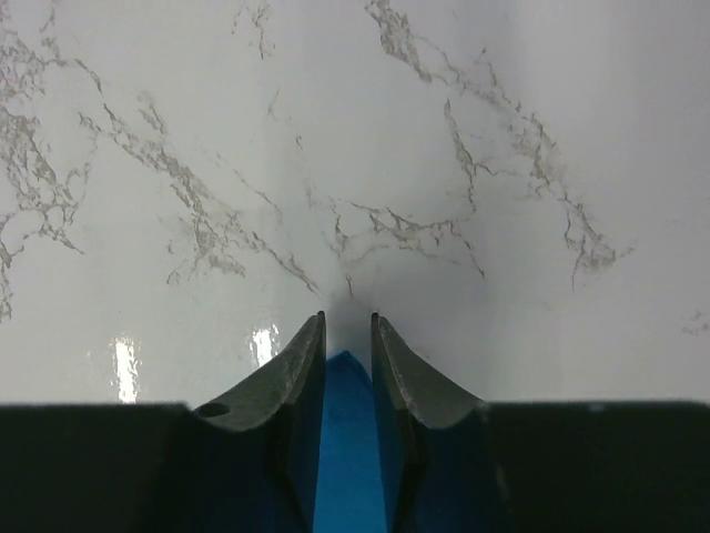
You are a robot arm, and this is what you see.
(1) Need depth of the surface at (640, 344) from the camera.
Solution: 0.138 meters
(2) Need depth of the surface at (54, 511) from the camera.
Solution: 0.029 meters
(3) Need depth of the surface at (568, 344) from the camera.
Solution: 0.142 meters
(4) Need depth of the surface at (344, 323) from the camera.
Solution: 0.157 meters
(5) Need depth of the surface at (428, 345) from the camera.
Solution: 0.151 meters
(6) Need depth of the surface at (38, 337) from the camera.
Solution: 0.184 meters
